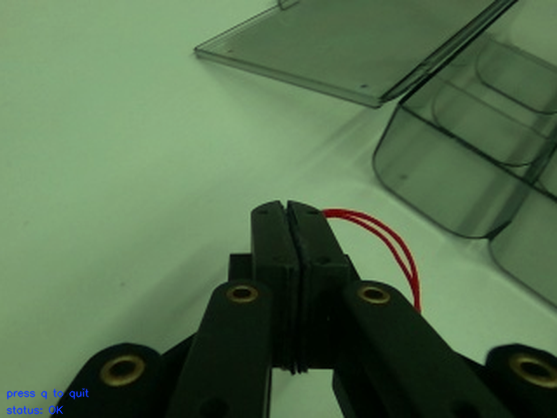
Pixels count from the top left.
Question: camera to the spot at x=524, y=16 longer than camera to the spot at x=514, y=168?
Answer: yes

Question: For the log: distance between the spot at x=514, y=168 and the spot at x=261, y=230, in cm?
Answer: The spot at x=514, y=168 and the spot at x=261, y=230 are 17.8cm apart.

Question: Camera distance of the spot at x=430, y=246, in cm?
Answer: The spot at x=430, y=246 sits 17.6cm from the camera.

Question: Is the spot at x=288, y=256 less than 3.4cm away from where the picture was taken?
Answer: no

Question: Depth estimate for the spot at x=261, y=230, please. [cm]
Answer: In camera coordinates, the spot at x=261, y=230 has a depth of 9.2cm.

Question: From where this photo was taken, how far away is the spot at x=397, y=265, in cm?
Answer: Looking through the camera, the spot at x=397, y=265 is about 16.8cm away.

